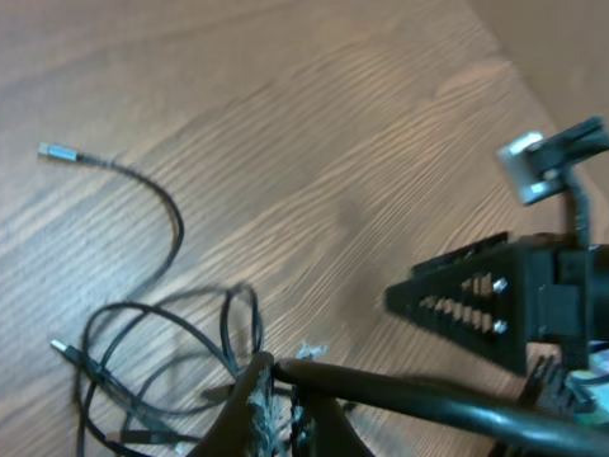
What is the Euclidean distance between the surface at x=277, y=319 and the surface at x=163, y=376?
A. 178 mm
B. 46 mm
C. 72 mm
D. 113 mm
D.
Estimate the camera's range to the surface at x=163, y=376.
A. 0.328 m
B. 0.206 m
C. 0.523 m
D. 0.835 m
A.
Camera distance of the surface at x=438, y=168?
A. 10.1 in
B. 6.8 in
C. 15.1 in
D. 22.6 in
D.
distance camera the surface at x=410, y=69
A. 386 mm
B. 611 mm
B.
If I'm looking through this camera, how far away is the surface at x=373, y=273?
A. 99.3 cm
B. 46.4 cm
B.
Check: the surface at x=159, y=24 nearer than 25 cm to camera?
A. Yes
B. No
B.
